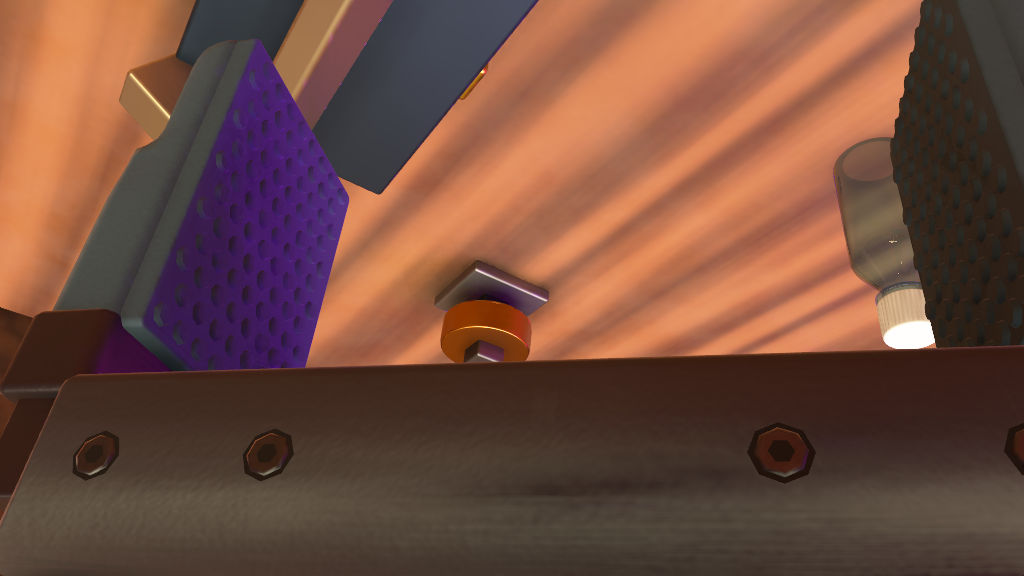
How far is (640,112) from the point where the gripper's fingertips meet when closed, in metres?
0.244

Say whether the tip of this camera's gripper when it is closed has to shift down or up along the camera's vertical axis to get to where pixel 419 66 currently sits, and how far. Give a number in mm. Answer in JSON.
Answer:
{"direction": "up", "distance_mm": 45}

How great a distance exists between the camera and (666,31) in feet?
1.066

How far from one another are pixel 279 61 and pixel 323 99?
2.5cm

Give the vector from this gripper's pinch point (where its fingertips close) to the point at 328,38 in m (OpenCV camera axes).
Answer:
(-0.060, -0.036, 0.086)

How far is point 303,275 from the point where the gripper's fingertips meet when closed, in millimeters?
54

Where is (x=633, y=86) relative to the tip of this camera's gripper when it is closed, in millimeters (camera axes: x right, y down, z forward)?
(41, -57, 222)

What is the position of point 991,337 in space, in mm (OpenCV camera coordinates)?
(53, 5, 89)

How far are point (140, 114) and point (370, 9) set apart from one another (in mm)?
109

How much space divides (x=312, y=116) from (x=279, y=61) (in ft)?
0.102

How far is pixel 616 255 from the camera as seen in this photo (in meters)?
0.450

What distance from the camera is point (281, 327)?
0.406ft

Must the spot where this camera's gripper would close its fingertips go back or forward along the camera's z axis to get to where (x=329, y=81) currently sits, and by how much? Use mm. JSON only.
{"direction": "forward", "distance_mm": 113}

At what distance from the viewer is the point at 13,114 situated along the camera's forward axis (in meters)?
0.398

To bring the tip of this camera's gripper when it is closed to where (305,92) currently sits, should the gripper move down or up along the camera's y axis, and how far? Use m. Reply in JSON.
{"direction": "up", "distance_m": 0.026}

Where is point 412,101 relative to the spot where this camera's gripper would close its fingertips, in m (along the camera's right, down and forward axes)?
(-0.047, -0.036, 0.160)

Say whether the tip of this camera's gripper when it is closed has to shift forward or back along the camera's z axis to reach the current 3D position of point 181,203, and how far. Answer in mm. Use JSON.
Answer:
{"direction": "back", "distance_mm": 23}

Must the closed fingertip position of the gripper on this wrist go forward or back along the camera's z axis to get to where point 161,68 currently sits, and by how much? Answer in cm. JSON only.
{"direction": "forward", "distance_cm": 14.8}

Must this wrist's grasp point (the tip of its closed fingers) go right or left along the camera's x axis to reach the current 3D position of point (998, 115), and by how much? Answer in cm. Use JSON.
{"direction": "right", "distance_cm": 3.9}

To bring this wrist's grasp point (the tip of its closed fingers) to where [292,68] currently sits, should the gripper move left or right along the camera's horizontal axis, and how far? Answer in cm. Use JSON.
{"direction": "left", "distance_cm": 7.3}
